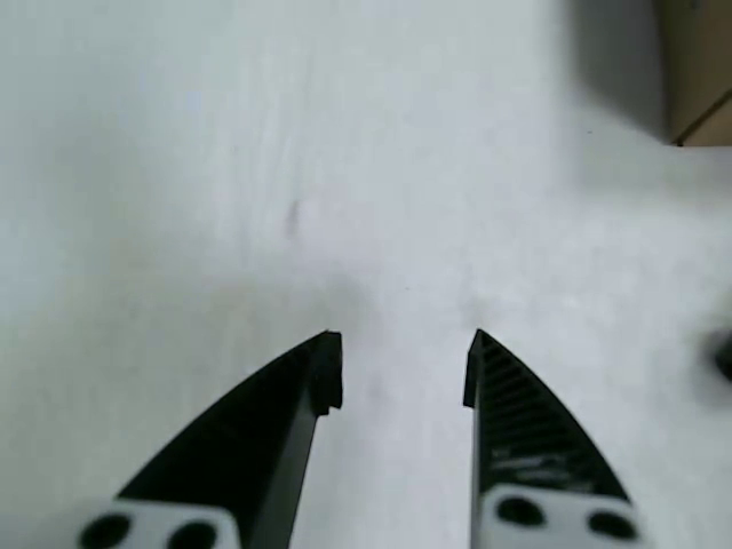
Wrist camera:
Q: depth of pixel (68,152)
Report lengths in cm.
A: Roughly 20.8 cm
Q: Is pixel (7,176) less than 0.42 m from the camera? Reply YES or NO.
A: YES
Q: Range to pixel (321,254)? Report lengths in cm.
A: Roughly 18.7 cm
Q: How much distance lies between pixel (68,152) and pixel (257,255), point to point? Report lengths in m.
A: Roughly 0.092 m
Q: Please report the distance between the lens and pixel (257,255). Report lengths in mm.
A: Roughly 190 mm
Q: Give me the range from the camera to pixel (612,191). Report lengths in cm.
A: Roughly 18.1 cm
